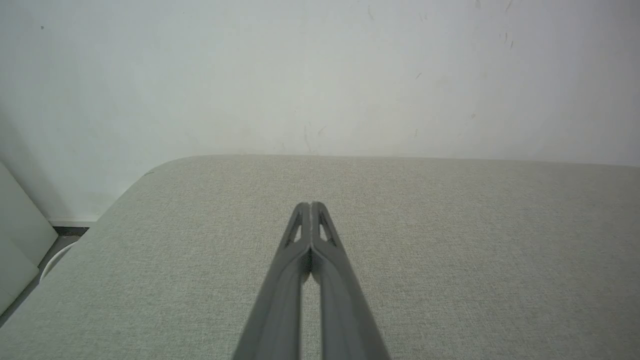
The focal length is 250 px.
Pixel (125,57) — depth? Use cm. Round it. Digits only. 51
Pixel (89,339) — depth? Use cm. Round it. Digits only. 19
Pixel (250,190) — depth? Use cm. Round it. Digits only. 36
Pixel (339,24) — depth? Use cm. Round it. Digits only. 47
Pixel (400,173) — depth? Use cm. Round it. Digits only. 40
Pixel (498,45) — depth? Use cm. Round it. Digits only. 49
